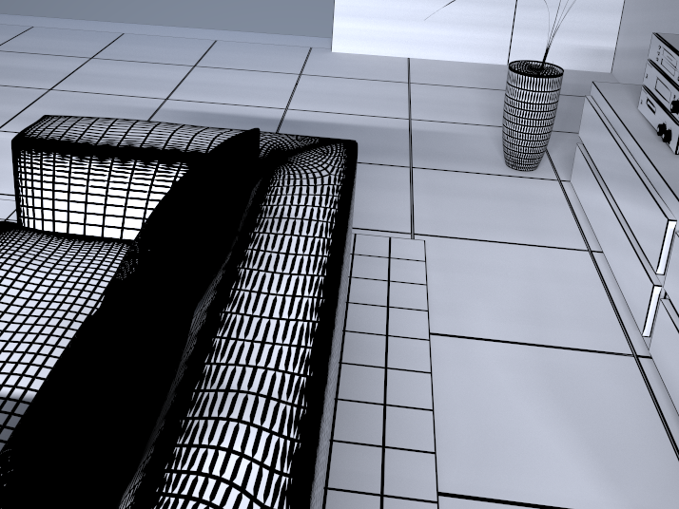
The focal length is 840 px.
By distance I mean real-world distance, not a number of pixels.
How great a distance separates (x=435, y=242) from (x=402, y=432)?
3.24 ft

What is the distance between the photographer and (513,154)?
3477 mm

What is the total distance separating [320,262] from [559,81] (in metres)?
2.04

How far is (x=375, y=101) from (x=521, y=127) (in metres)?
1.05

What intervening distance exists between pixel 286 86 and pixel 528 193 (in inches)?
61.9

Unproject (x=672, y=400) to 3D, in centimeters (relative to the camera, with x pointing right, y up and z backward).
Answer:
(82, -35, -219)

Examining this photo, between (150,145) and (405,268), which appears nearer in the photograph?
(150,145)

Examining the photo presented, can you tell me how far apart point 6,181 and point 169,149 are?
1.33 m

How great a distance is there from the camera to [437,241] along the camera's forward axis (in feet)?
9.63

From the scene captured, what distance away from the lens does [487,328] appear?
2491mm

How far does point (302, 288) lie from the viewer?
1.55m

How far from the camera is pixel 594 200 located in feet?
9.83

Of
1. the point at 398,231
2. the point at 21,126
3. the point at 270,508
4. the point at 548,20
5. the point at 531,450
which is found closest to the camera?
the point at 270,508

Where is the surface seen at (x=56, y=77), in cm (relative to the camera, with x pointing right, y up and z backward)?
(-149, 92, -426)

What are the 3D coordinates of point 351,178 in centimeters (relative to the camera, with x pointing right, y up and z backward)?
(3, 18, -202)

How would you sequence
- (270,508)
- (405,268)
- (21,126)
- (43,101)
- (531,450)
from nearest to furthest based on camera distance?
(270,508) → (531,450) → (405,268) → (21,126) → (43,101)

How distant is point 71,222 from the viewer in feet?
7.10

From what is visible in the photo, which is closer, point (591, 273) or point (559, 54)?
point (591, 273)

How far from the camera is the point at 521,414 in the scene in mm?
2168

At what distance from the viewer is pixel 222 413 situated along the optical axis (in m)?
1.23

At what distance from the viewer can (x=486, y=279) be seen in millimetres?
2731

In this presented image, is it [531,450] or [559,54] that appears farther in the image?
[559,54]

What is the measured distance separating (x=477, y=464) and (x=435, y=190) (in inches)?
58.8
